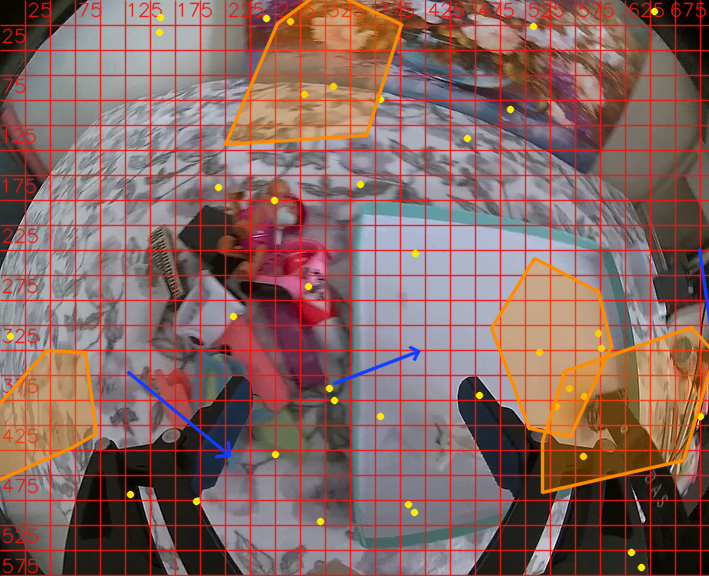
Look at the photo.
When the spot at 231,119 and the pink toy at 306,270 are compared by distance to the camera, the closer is the pink toy at 306,270.
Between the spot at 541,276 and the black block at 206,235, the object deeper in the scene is the spot at 541,276.
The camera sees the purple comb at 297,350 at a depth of 17 centimeters.
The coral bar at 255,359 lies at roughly 16 centimeters from the camera.
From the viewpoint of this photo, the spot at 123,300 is 18 centimeters away.
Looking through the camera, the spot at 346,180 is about 24 centimeters away.
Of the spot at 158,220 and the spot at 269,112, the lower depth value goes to the spot at 158,220.
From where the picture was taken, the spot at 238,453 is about 15 centimeters away.
